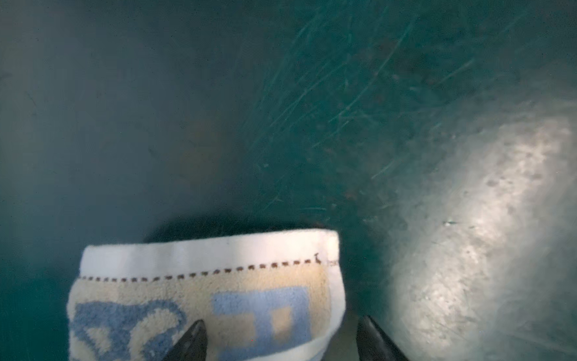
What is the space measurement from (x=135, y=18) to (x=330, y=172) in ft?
0.381

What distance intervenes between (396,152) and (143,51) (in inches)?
4.94

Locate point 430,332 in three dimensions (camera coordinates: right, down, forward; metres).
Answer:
(0.060, 0.060, 0.089)

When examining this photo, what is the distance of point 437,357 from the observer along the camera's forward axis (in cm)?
9.0

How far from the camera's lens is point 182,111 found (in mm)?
109

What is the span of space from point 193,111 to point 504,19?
4.70 inches

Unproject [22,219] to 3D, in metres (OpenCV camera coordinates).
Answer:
(-0.195, 0.026, 0.151)

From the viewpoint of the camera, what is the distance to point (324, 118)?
0.093 metres

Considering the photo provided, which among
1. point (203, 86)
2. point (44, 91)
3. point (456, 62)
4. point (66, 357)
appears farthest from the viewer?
point (66, 357)

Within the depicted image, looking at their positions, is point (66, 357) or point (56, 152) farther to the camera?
point (66, 357)

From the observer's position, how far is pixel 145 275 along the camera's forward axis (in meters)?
0.084

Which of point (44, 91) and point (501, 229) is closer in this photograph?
point (501, 229)

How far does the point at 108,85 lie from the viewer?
11.8 centimetres

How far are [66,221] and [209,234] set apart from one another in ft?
0.361

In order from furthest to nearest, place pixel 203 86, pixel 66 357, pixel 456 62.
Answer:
pixel 66 357, pixel 203 86, pixel 456 62

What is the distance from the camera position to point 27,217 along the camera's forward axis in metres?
0.149

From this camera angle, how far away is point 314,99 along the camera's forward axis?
0.093 metres

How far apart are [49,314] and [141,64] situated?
196mm

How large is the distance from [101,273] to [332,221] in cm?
9.9

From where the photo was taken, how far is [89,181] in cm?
13.0

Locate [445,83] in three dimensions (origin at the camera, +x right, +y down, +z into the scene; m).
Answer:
(0.054, -0.031, 0.082)

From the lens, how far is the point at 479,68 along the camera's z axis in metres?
0.079
